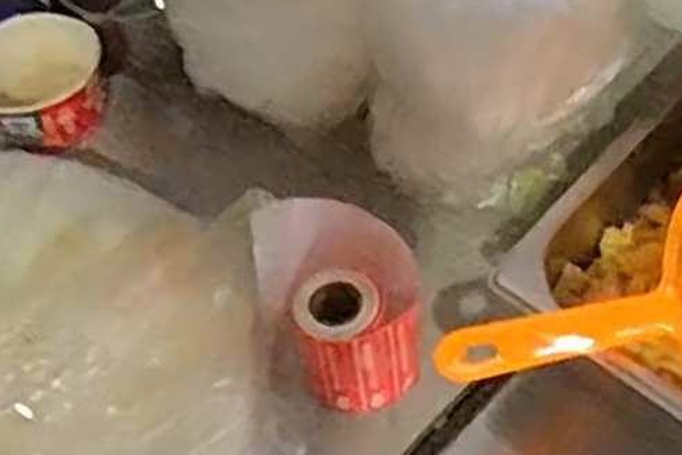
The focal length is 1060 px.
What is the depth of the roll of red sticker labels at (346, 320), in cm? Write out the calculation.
Endpoints: (335, 199), (336, 412)
Actual size ≈ 13.1 cm
Size in the image = √((336 - 335)² + (412 - 199)²) = 213 px
Distance = focal length × actual size / size in the image = 1060 × 13.1 / 213 = 65.2 cm
